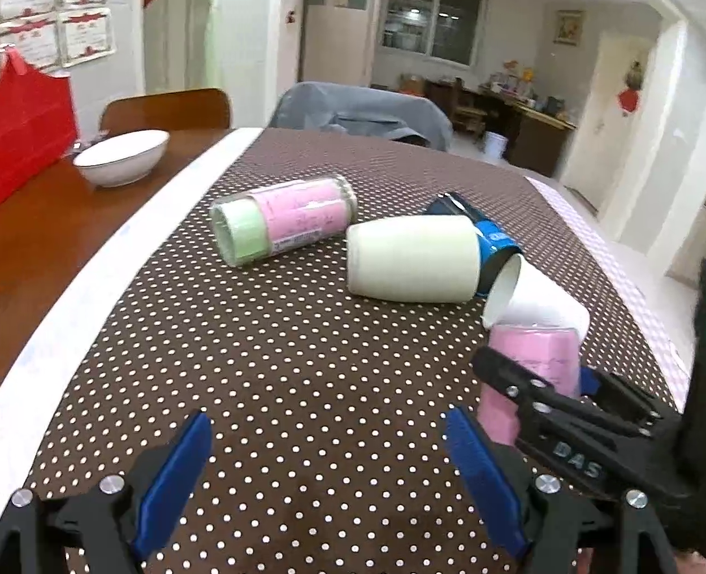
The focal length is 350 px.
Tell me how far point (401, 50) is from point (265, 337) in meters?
5.019

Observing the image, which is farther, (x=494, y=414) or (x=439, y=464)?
(x=439, y=464)

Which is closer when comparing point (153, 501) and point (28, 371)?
point (153, 501)

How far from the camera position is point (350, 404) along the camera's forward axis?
0.725 ft

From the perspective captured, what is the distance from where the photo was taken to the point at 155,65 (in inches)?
64.17

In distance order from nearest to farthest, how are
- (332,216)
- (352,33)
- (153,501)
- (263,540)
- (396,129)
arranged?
(153,501) < (263,540) < (332,216) < (396,129) < (352,33)

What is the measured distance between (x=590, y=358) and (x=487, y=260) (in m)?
0.152

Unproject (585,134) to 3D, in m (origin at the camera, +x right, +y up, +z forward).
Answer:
(2.608, 1.752, 2.973)

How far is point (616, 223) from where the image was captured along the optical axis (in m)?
2.508

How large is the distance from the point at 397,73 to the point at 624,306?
190.80 inches

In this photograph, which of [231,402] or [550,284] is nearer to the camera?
[231,402]

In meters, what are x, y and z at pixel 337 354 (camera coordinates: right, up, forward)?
(-0.011, -0.049, 0.252)

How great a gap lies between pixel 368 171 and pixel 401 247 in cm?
32.3

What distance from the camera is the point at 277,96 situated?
2.108 metres

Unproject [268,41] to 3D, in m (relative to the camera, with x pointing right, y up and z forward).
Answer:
(-0.491, 1.591, 1.771)

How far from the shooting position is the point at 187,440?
8.1cm

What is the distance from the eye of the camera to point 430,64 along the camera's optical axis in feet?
13.254

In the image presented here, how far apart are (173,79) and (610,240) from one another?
3.685 metres

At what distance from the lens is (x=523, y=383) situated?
151 millimetres

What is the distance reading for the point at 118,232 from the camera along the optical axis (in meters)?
0.339

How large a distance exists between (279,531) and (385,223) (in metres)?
0.235

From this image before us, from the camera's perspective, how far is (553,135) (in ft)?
10.494

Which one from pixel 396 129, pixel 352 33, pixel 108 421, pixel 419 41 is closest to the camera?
pixel 108 421
